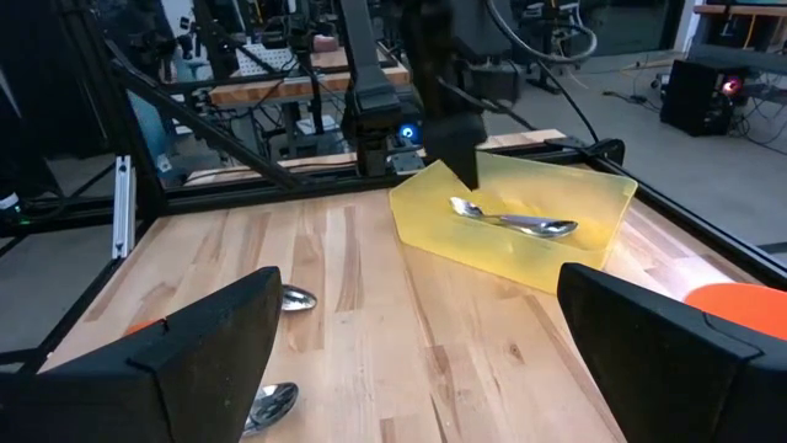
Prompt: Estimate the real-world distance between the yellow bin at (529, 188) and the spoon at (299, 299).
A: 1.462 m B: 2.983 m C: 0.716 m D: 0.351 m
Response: D: 0.351 m

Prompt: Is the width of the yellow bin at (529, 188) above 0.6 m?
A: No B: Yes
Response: A: No

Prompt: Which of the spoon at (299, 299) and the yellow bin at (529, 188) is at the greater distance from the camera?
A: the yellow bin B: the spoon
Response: A: the yellow bin

